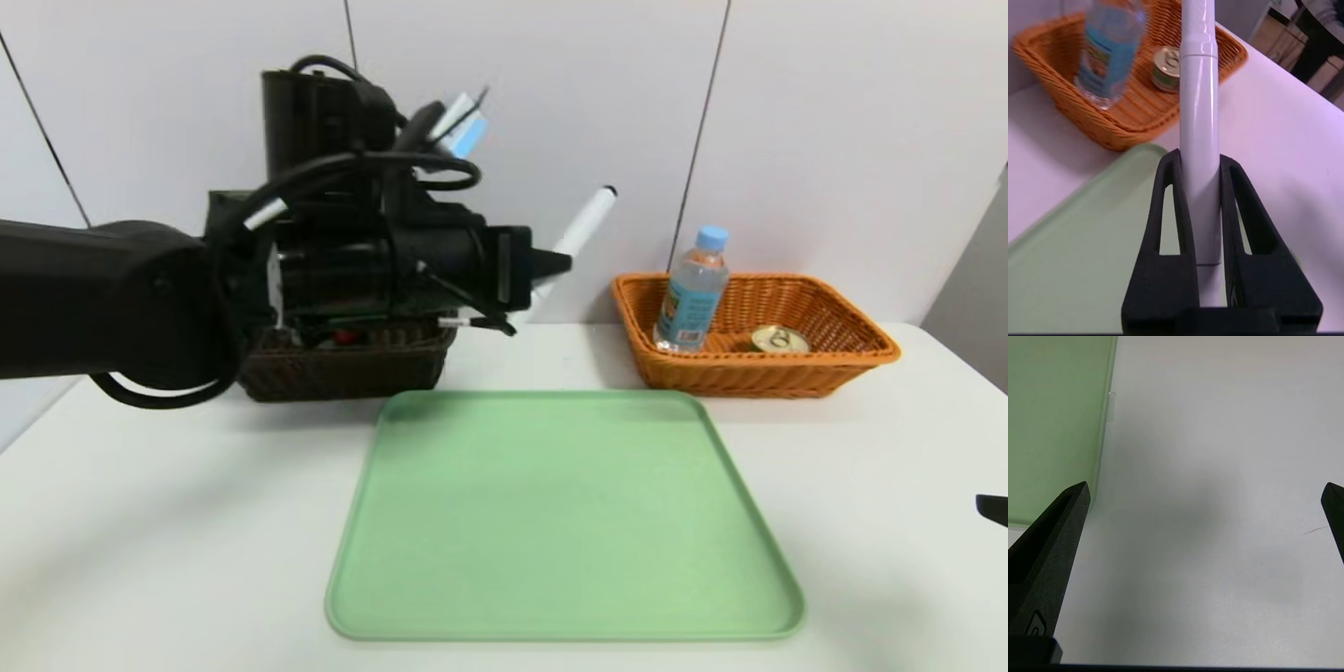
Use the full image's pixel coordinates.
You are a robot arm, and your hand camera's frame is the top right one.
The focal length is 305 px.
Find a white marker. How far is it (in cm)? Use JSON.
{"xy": [1199, 118], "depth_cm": 12.5}
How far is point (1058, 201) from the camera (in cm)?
33.4
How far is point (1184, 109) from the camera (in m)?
0.13
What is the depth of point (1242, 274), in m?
0.08
